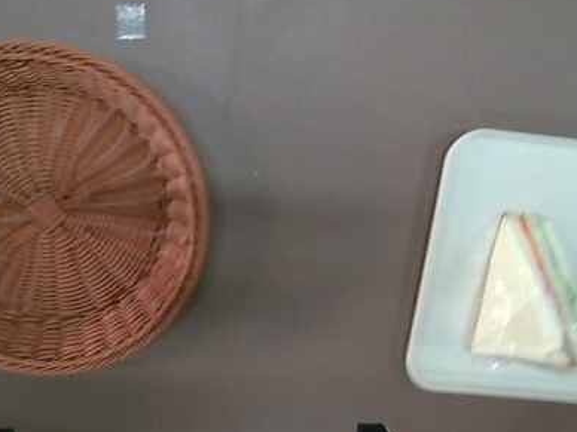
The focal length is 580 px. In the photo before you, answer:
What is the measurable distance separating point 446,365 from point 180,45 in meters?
0.413

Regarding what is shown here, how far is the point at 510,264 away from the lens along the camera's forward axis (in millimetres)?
582

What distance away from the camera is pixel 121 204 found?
1.712 feet

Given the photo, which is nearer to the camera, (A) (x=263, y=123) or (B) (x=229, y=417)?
(A) (x=263, y=123)

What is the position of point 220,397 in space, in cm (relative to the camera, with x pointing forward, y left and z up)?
(58.8, 7.1, -18.7)

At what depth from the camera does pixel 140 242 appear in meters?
0.530

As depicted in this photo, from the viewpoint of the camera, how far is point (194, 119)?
527 mm

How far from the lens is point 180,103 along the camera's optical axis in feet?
1.713

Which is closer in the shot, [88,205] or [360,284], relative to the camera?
[88,205]

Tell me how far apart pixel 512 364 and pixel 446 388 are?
72 millimetres

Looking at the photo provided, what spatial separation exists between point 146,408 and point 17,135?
301 millimetres

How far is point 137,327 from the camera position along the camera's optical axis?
510mm

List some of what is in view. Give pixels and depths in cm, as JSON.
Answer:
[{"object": "sandwich", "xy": [533, 312], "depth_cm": 54.2}, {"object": "cream-beige tray", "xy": [488, 171], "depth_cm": 57.0}, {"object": "round reddish-brown basket", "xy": [36, 205], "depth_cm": 51.1}]

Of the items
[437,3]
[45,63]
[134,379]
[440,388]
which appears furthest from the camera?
[440,388]

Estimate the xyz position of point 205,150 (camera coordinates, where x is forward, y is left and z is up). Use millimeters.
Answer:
(534, 78, 61)

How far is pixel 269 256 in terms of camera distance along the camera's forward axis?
1.847 ft

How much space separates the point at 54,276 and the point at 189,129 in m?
0.189

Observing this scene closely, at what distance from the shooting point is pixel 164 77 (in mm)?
516
